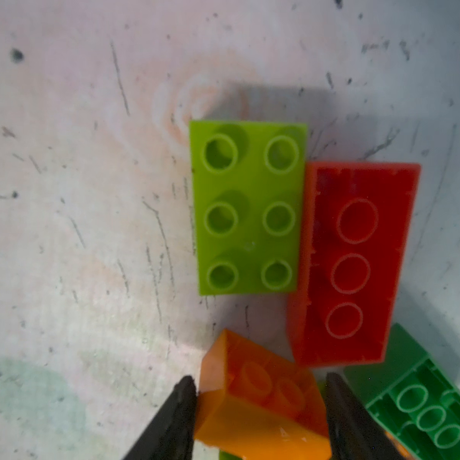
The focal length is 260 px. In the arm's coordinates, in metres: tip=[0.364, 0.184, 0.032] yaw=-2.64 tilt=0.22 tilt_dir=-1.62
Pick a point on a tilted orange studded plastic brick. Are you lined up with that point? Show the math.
Tilted orange studded plastic brick: at (253, 407)
Going straight down, the gripper lands at: (255, 384)
Offset right in the picture ≈ -0.002 m
Offset up in the picture ≈ 0.005 m (measured parallel to the ground, though from here the point appears below the landing spot)
Picture right, in the arm's axes = (cos(yaw), sin(yaw)) = (cos(-2.64), sin(-2.64)) = (-0.877, -0.481)
Picture up, in the arm's axes = (-sin(yaw), cos(yaw)) = (0.481, -0.877)
Move = offset right * picture right + offset up * picture up = -0.002 * (-0.877, -0.481) + 0.005 * (0.481, -0.877) = (0.004, -0.003) m
New position = tip + move = (0.364, 0.184) + (0.004, -0.003) = (0.368, 0.181) m
Length of the move = sqrt(0.004^2 + (-0.003)^2) = 0.005 m
Lined up (within 0.02 m)? 0.005 < 0.02, so yes
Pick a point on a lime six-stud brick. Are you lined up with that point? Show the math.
Lime six-stud brick: at (249, 207)
Going straight down, the gripper lands at: (255, 384)
Offset right in the picture ≈ -0.003 m
Offset up in the picture ≈ 0.062 m
Picture right, in the arm's axes = (cos(yaw), sin(yaw)) = (cos(-2.64), sin(-2.64)) = (-0.877, -0.481)
Picture up, in the arm's axes = (-sin(yaw), cos(yaw)) = (0.481, -0.877)
Move = offset right * picture right + offset up * picture up = -0.003 * (-0.877, -0.481) + 0.062 * (0.481, -0.877) = (0.032, -0.053) m
New position = tip + move = (0.364, 0.184) + (0.032, -0.053) = (0.396, 0.131) m
Length of the move = sqrt(0.032^2 + (-0.053)^2) = 0.062 m
Lined up (within 0.02 m)? 0.062 >= 0.02, so no
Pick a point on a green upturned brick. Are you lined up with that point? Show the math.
Green upturned brick: at (419, 397)
Going straight down, the gripper lands at: (255, 384)
Offset right in the picture ≈ 0.066 m
Offset up in the picture ≈ -0.011 m
Picture right, in the arm's axes = (cos(yaw), sin(yaw)) = (cos(-2.64), sin(-2.64)) = (-0.877, -0.481)
Picture up, in the arm's axes = (-sin(yaw), cos(yaw)) = (0.481, -0.877)
Move = offset right * picture right + offset up * picture up = 0.066 * (-0.877, -0.481) + (-0.011) * (0.481, -0.877) = (-0.063, -0.022) m
New position = tip + move = (0.364, 0.184) + (-0.063, -0.022) = (0.301, 0.162) m
Length of the move = sqrt((-0.063)^2 + (-0.022)^2) = 0.067 m
Lined up (within 0.02 m)? 0.067 >= 0.02, so no
